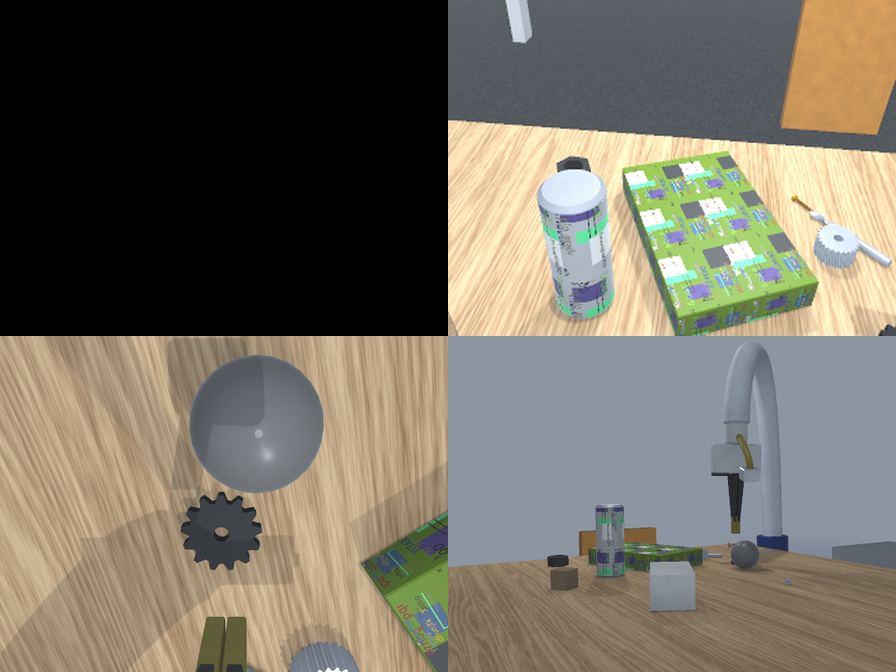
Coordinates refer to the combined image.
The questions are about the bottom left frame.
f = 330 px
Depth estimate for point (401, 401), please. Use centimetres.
16.1 cm.
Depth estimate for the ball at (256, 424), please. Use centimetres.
11.4 cm.
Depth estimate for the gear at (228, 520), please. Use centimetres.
17.8 cm.
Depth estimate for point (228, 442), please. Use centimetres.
11.9 cm.
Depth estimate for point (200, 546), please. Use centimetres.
18.3 cm.
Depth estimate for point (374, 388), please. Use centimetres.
16.0 cm.
